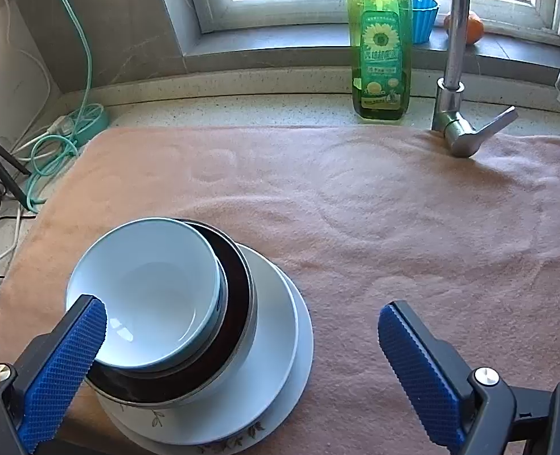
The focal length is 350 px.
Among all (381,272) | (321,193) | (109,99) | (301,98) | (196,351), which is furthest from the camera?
(109,99)

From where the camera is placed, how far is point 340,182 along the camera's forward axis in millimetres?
403

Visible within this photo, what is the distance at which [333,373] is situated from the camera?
0.911ft

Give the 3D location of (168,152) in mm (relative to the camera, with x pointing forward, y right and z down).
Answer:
(482, -161, -109)

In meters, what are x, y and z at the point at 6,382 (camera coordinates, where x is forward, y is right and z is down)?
(0.059, -0.063, 0.039)

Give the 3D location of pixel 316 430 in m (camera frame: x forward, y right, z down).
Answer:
(0.251, 0.033, 0.166)

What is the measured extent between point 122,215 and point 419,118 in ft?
1.520

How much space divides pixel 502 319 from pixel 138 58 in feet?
2.338

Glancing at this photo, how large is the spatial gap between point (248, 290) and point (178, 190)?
0.253 metres

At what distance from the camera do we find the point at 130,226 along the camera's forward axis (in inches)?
9.29

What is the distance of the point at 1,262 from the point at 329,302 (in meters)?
0.506

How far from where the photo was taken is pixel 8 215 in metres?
0.499

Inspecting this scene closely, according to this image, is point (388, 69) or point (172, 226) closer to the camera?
point (172, 226)

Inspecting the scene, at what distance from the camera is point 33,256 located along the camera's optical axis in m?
0.392

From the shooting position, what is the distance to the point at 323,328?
0.303 metres

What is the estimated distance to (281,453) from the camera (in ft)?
0.796

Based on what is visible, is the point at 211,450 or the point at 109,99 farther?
the point at 109,99

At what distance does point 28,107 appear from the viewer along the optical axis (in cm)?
58.6

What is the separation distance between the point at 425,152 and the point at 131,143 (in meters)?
0.435

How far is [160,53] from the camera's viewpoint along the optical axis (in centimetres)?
57.5

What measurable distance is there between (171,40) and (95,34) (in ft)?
0.554

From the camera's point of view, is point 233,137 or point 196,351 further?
point 233,137

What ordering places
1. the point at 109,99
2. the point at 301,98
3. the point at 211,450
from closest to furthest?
the point at 211,450
the point at 301,98
the point at 109,99
